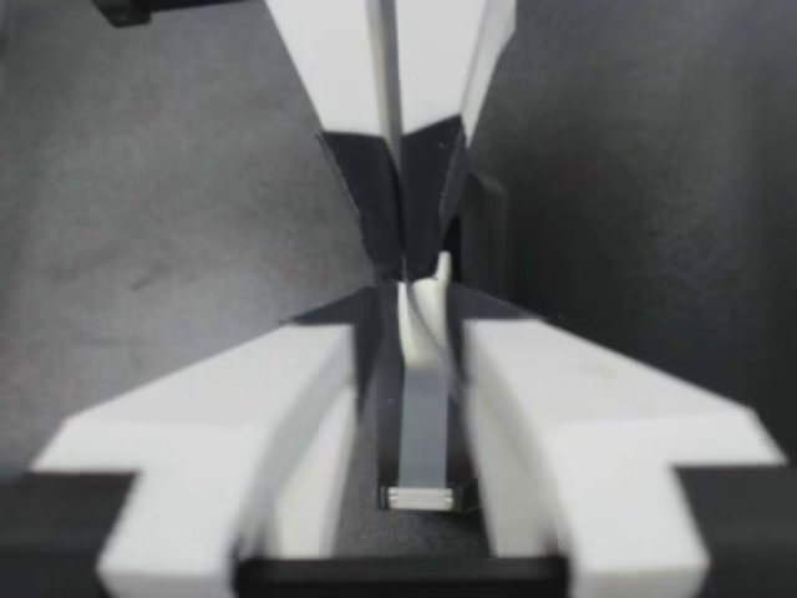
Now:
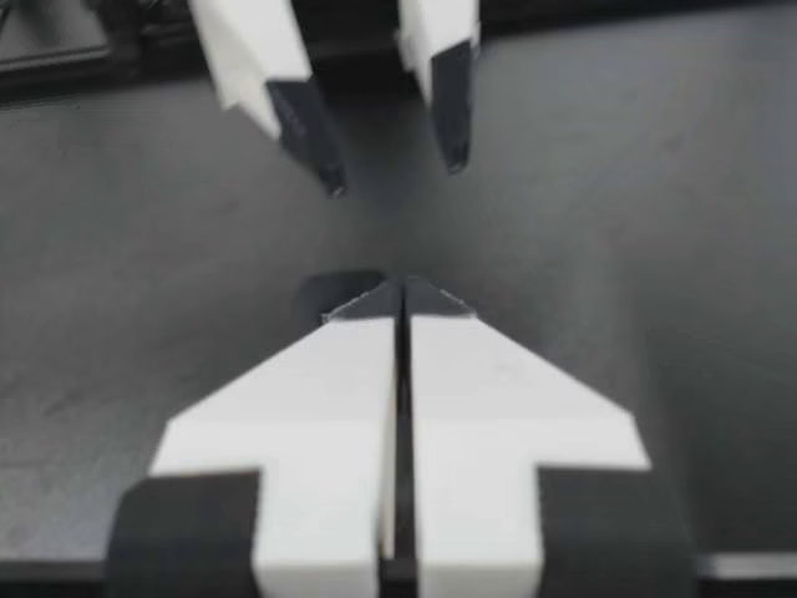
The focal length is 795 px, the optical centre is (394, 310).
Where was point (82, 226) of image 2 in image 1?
[151, 61]
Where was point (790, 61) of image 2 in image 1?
out of view
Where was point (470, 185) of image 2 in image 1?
[587, 16]
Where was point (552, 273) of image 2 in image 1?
[674, 145]
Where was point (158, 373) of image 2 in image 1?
[239, 248]
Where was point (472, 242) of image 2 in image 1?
[583, 98]
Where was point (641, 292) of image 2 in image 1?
[779, 176]
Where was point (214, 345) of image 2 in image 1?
[295, 219]
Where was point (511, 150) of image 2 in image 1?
out of view
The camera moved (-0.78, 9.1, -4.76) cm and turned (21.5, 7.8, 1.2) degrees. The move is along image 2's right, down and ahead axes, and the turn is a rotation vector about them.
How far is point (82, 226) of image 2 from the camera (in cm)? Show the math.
In image 1: (151, 61)
Lens distortion: small
Corrected for the turn = (151, 61) rotated by (-21.5, -7.8, -1.2) degrees = (37, 369)
Shift in y = 369 - 226 = 143 px
Pixels from centre = 369 - 310 = 59 px
Depth = (focal length * move down - pixels from centre * move ahead) / shift = (795 * 9.1 - 59 * (-4.76)) / 143 = (7234.5 - (-280.84)) / 143 = 7515.34 / 143 = 52.6 cm
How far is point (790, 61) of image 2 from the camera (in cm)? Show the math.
In image 1: out of view, so can't triangulate
Estimated depth ≈ 55.8 cm
